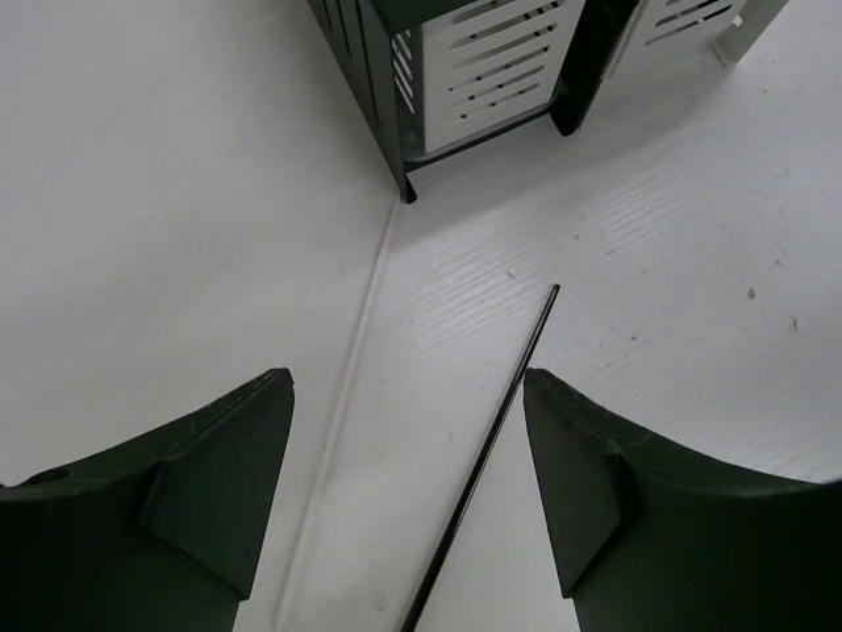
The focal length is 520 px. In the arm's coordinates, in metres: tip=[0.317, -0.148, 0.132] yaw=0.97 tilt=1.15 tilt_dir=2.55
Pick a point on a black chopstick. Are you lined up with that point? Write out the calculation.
Black chopstick: pixel (487, 448)
Where the gripper would land, going straight down: (419, 414)
Error right in the image ~ 0.035 m
Error up in the image ~ -0.017 m
Image right, in the arm's axes = (cos(yaw), sin(yaw)) = (cos(0.97), sin(0.97)) = (0.565, 0.825)
Image up, in the arm's axes = (-sin(yaw), cos(yaw)) = (-0.825, 0.565)
Move = error right * image right + error up * image up = 0.035 * (0.565, 0.825) + (-0.017) * (-0.825, 0.565) = (0.034, 0.019) m
Goal = tip + move = (0.317, -0.148) + (0.034, 0.019) = (0.351, -0.129) m
Distance to move = sqrt(0.034**2 + 0.019**2) = 0.039 m
Lined up (within 0.02 m)? 0.039 >= 0.02, so no
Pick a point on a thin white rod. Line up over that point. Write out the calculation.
Thin white rod: pixel (345, 395)
Where the gripper would land, going straight down: (419, 414)
Error right in the image ~ -0.038 m
Error up in the image ~ 0.010 m
Image right, in the arm's axes = (cos(yaw), sin(yaw)) = (cos(0.97), sin(0.97)) = (0.565, 0.825)
Image up, in the arm's axes = (-sin(yaw), cos(yaw)) = (-0.825, 0.565)
Move = error right * image right + error up * image up = -0.038 * (0.565, 0.825) + 0.010 * (-0.825, 0.565) = (-0.030, -0.026) m
Goal = tip + move = (0.317, -0.148) + (-0.030, -0.026) = (0.287, -0.174) m
Distance to move = sqrt((-0.030)**2 + (-0.026)**2) = 0.040 m
Already lined up (within 0.02 m)? 0.040 >= 0.02, so no
